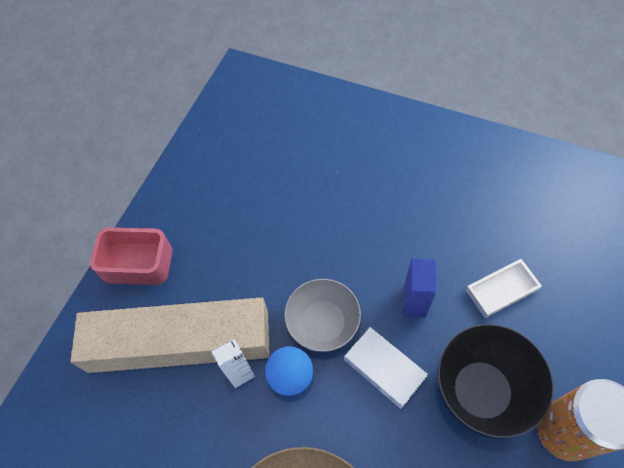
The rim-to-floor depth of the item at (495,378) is 0.060 metres.
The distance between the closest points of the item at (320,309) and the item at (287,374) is 0.005 metres.
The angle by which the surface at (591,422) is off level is 1°.
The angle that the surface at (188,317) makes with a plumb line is 90°.
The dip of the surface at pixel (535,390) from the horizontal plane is 64°.
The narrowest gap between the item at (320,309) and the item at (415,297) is 0.056 metres.
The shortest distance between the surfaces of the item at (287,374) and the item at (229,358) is 0.016 metres.
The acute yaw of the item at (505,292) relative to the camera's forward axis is 68°.
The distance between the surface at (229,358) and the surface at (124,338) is 0.155 metres.
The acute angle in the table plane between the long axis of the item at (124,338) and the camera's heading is 90°.
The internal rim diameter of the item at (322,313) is 0.091 metres.
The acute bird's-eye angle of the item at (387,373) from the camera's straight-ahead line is 44°.
